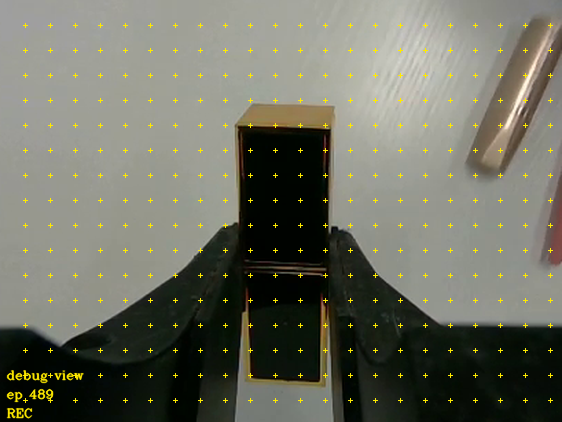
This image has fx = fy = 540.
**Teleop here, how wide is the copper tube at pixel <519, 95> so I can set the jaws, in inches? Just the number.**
0.9

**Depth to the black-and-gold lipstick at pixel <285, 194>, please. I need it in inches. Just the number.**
5.1

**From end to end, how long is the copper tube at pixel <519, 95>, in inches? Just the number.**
3.3

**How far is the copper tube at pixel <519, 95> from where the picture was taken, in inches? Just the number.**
10.6

